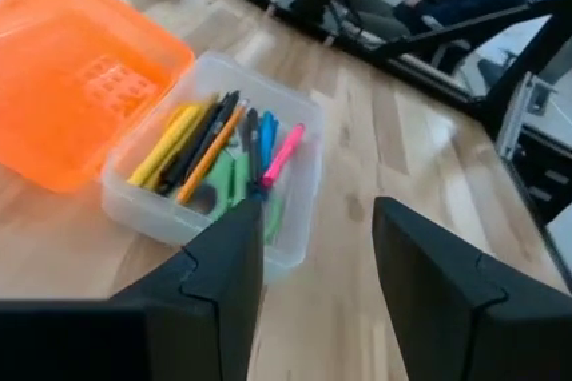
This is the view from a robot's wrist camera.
Where does the pink pen sit laterally compared with the fingertips? Answer in a sentence.

In the left-right direction, the pink pen is displaced from the claw by 0.2 inches left.

Where does the lid sit laterally compared with the fingertips? Answer in a sentence.

In the left-right direction, the lid is displaced from the claw by 8.0 inches left.

how far till the fingertips are even with the pink pen
Answer in a sentence.

Ignoring sideways offset, the pink pen is ahead of the fingertips along the tool axis by 10.6 inches.

Report the depth value at the lid. Tell me briefly.

The lid appears at a camera distance of 13.0 inches.

